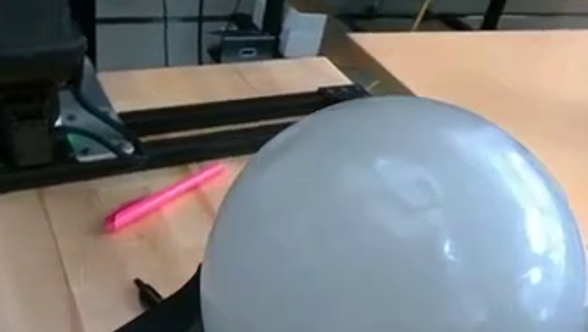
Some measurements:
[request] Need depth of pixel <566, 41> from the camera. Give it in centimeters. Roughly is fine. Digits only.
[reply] 102
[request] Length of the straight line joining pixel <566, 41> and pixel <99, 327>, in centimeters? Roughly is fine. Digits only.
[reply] 96
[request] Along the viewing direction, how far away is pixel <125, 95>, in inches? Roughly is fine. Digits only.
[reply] 22
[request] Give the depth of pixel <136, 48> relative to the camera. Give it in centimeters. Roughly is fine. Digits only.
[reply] 165
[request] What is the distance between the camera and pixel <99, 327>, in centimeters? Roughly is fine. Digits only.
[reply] 36
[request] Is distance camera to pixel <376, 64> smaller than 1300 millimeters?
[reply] Yes
